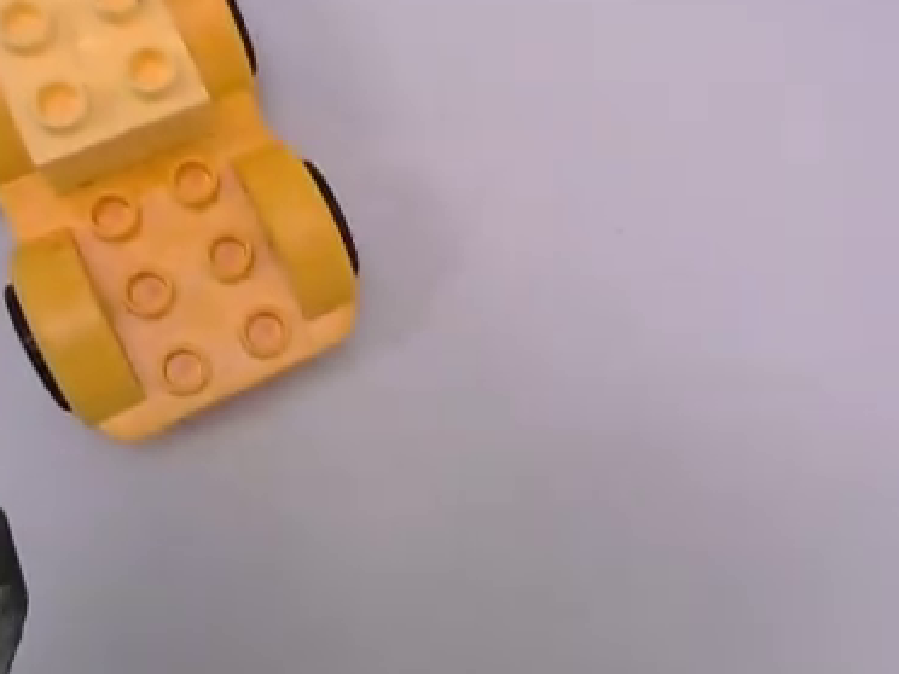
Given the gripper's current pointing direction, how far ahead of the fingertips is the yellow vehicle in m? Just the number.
0.093
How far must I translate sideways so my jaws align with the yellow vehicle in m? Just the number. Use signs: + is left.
0.063
